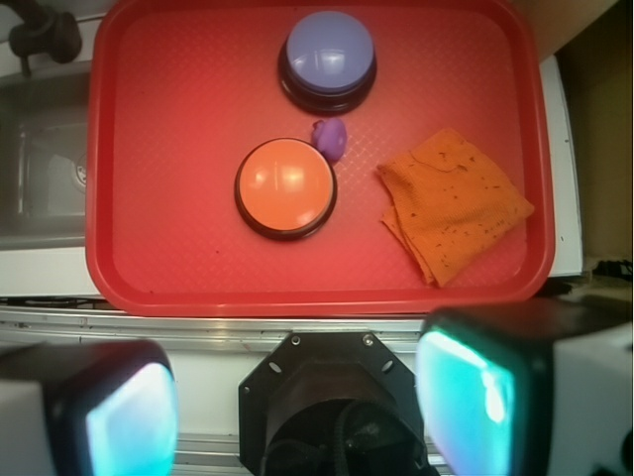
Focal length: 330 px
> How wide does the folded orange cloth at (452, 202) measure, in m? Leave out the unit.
0.101
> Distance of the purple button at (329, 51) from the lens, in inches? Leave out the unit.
10.2
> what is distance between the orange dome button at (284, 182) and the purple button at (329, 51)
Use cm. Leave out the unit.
11.5
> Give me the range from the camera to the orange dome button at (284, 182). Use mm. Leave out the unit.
254
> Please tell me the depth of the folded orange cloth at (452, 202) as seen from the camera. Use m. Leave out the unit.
0.256
